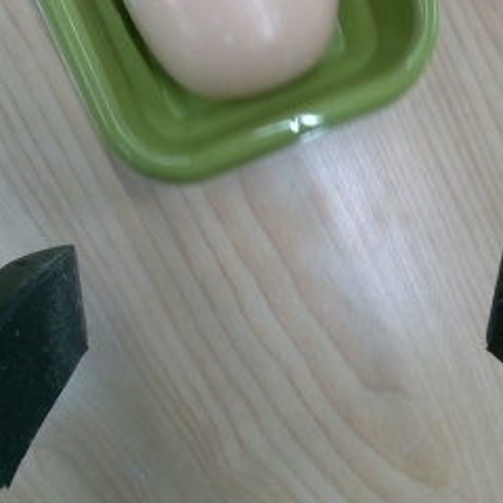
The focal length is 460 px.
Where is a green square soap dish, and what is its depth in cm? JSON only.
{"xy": [235, 116], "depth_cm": 12.1}
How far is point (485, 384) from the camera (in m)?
0.182
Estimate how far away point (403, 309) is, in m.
0.171
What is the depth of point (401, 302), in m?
0.170
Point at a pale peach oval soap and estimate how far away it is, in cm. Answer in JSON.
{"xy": [231, 36], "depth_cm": 11.0}
